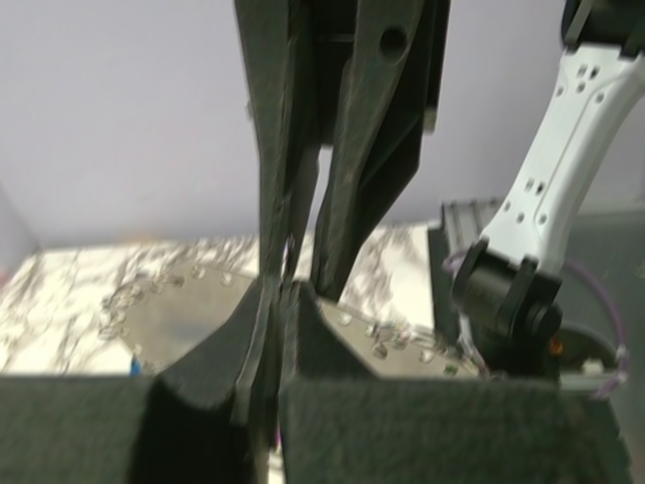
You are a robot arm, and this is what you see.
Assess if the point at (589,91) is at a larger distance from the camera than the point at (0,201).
No.
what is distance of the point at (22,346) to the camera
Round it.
About 70 cm.
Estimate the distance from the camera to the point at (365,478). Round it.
About 3 cm.
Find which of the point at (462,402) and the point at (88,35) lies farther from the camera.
The point at (88,35).
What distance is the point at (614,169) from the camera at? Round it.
About 71 cm.
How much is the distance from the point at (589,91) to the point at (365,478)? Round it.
About 46 cm.
